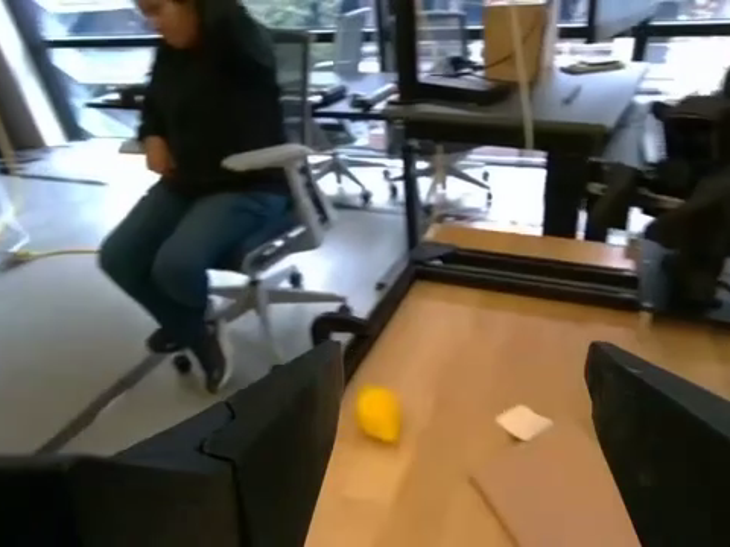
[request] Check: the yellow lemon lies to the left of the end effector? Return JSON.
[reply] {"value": true}
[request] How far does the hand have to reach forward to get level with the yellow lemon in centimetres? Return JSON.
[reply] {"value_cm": 30.5}
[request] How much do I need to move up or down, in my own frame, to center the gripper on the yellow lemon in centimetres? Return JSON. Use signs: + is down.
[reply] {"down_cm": 22.5}
